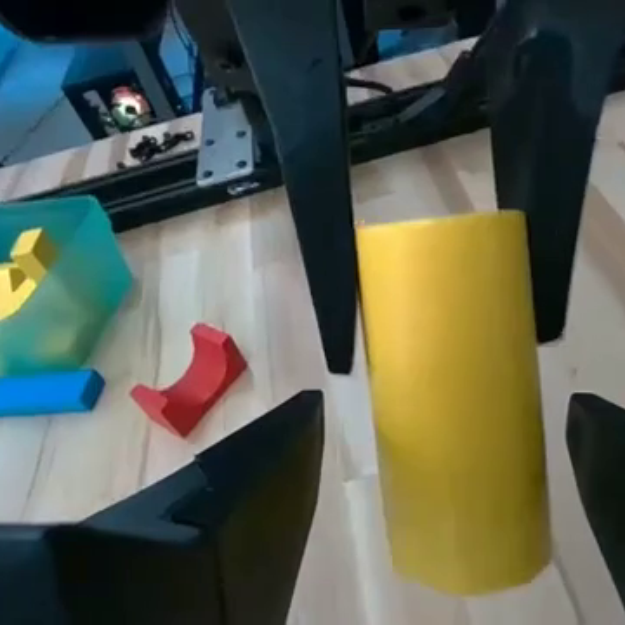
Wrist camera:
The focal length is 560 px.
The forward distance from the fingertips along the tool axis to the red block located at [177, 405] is 191 mm.
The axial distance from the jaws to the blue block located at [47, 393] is 222 mm.
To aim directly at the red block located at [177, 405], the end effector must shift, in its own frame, down.
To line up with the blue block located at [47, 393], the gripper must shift left.
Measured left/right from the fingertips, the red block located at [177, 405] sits 138 mm left.
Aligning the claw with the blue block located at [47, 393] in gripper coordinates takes 235 mm left and 112 mm down.
